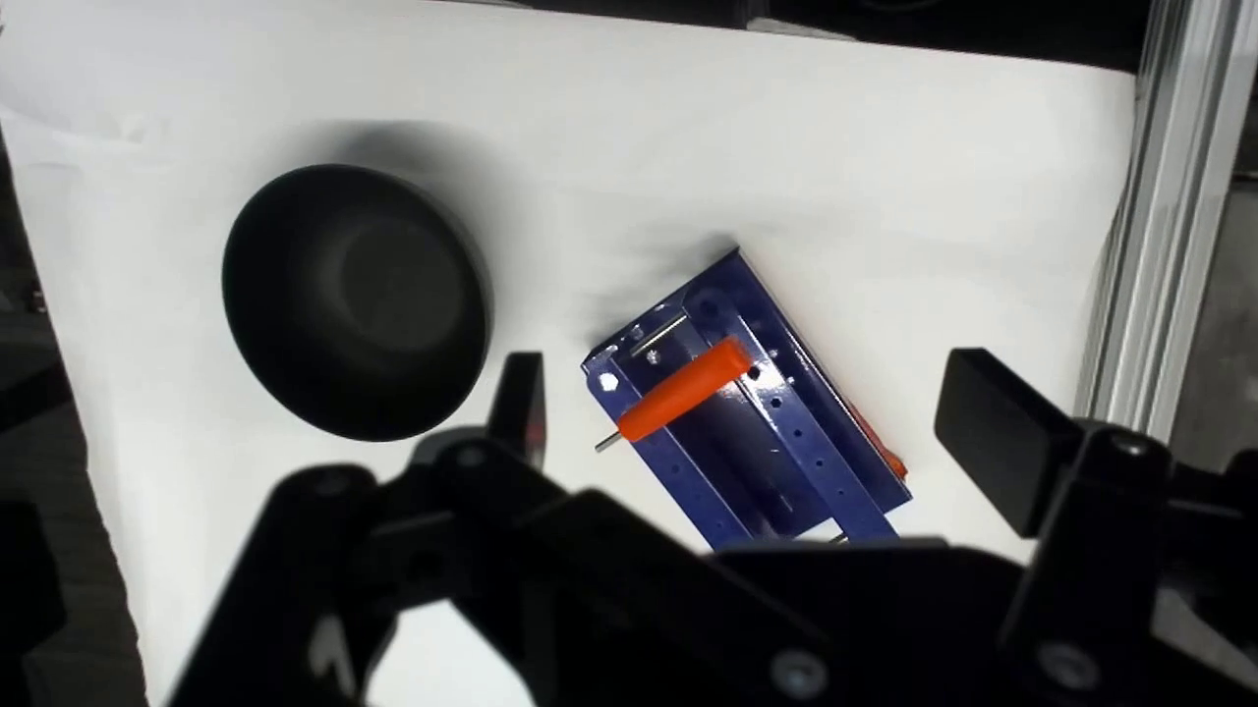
Prompt: Which one is deeper in the image, the orange grip at pixel x=722, y=361 or the black bowl at pixel x=356, y=298? Use a full sentence.
Response: Of the black bowl at pixel x=356, y=298 and the orange grip at pixel x=722, y=361, the camera is farther from the black bowl.

Prompt: Let's figure out how wide the black bowl at pixel x=356, y=298 is. In cm, please. Round it. Use a full sentence.
Response: For the black bowl at pixel x=356, y=298, the width is 18 centimetres.

